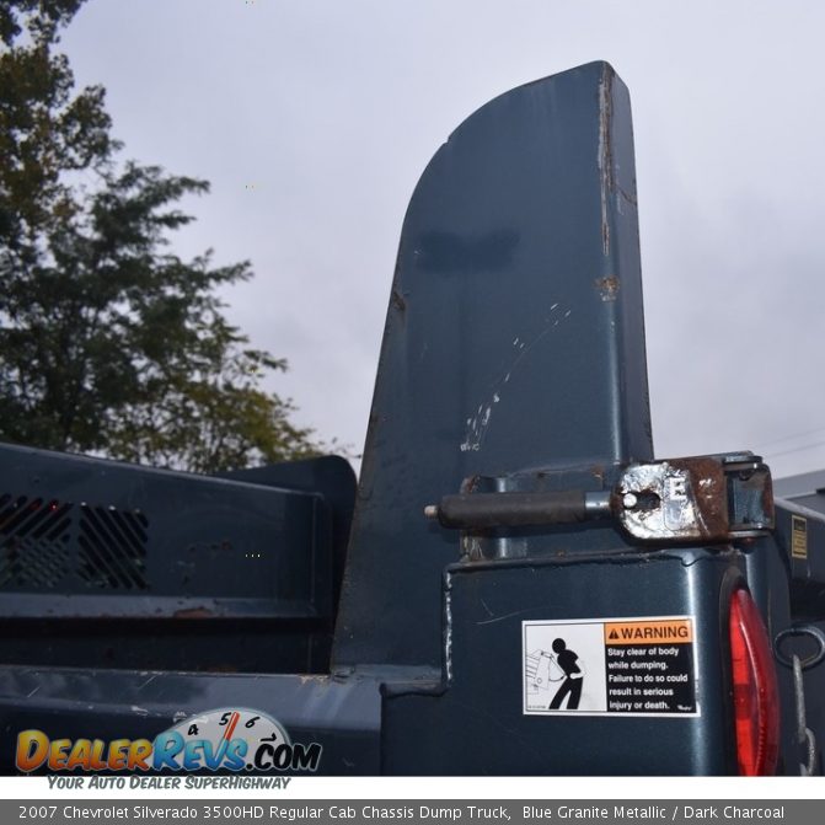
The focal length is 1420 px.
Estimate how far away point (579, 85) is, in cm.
141.2
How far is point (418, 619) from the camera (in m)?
1.378
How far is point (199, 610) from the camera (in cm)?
180.6
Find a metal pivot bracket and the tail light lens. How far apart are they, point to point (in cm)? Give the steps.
Metal pivot bracket: at (639, 502), depth ≈ 124.2 cm
Tail light lens: at (754, 689), depth ≈ 120.7 cm
Offset across the image ≈ 18.3 cm
Depth offset = 124.2 - 120.7 = 3.5 cm
Distance = √(offset across the image² + depth offset²) = √(18.3² + 3.5²) = 18.6 cm
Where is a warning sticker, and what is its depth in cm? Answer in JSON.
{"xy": [611, 667], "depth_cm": 122.1}
